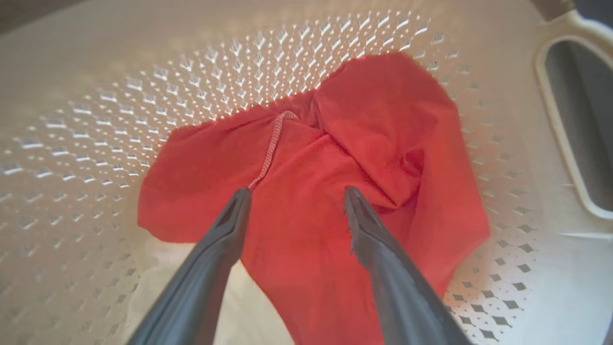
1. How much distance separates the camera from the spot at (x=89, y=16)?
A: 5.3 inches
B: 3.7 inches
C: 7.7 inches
C: 7.7 inches
